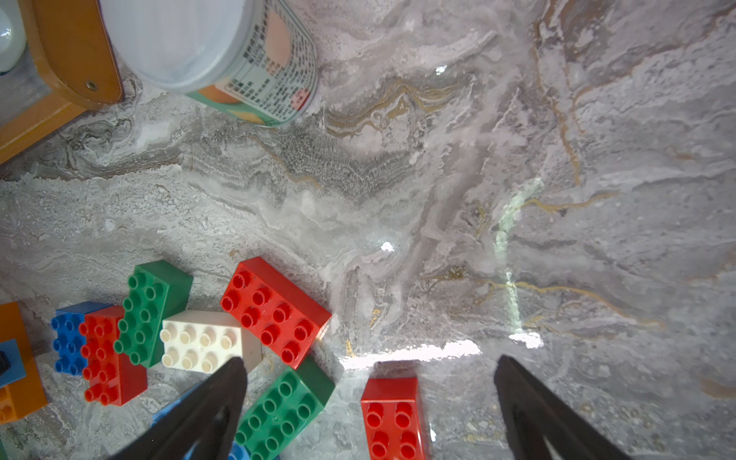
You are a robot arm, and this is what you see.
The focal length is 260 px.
The distance from the camera to the white brick at pixel (201, 342) comes out to 167 millimeters.
In the camera picture, the jaws need to travel toward the red brick at pixel (392, 418) by going down.
The lateral offset of the white brick at pixel (201, 342) from the gripper fingertips is 109 millimeters to the left.
The distance from the camera to the red brick at pixel (392, 418) is 144 millimeters.
The off-center distance of the red brick at pixel (392, 418) from the gripper centerline is 13 millimeters to the right.
